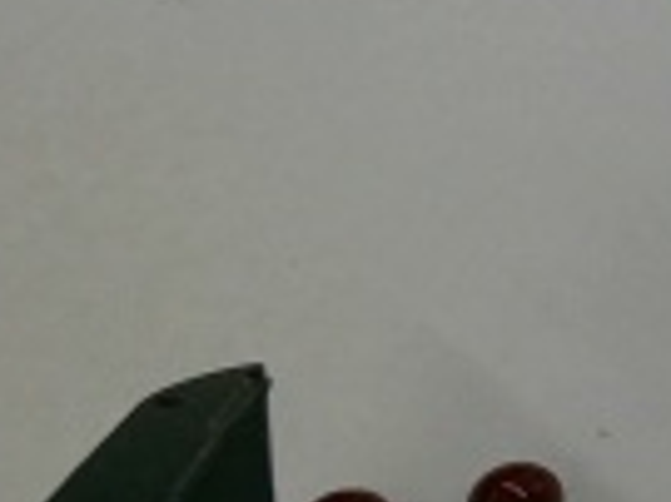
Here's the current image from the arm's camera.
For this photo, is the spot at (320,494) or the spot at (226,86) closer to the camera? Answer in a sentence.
The spot at (320,494) is nearer.
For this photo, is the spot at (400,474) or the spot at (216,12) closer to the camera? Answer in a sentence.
The spot at (400,474) is nearer.
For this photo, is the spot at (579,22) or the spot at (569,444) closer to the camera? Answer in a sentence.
The spot at (569,444) is nearer.
